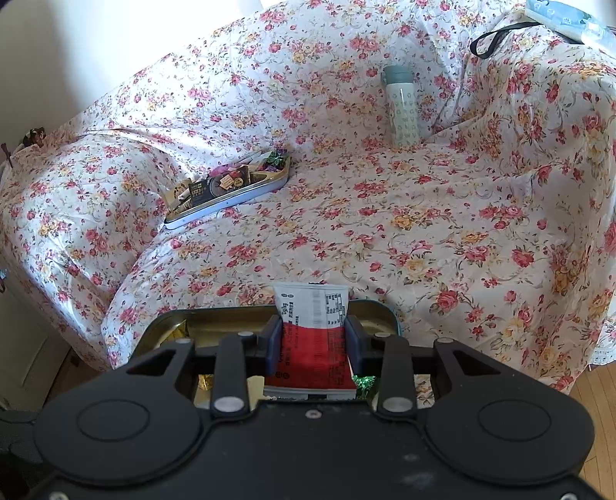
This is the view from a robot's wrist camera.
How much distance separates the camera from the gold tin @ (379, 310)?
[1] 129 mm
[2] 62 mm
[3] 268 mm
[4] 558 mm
3
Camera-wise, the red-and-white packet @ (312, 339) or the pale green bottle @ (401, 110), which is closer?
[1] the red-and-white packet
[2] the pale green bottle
1
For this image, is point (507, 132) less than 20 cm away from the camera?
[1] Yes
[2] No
2
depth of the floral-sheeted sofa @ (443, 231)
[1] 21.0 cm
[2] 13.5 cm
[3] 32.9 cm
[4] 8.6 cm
3
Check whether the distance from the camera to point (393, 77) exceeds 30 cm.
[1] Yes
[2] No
1
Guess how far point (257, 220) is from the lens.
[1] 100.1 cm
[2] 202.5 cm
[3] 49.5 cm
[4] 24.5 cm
3
